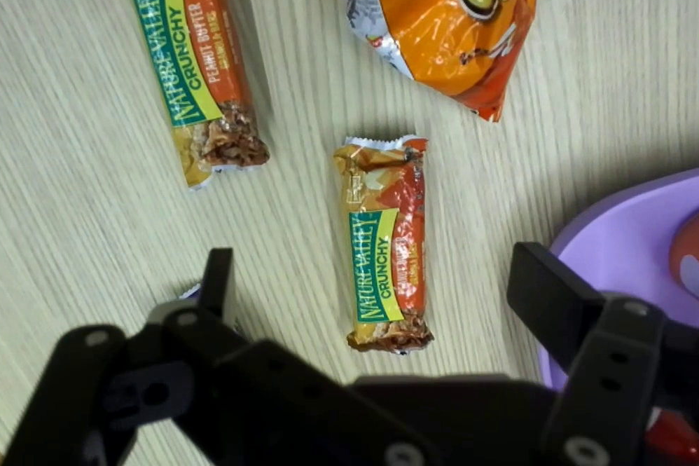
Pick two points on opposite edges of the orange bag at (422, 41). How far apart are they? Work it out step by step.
Real span ≈ 6.2 cm
Opposite edges: (367, 41), (524, 41)
Span in pixels = 524 − 367 = 157 px
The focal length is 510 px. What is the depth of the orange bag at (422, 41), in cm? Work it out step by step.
Depth = focal length × real span ÷ span in pixels = 510 × 6.2 ÷ 157 = 20.1 cm
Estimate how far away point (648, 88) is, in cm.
25.2
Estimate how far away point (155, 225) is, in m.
0.289
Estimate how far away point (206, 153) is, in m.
0.248
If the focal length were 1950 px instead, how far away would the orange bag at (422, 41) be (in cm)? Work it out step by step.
Depth = focal length × real span ÷ span in pixels = 1950 × 6.2 ÷ 157 = 77.0 cm
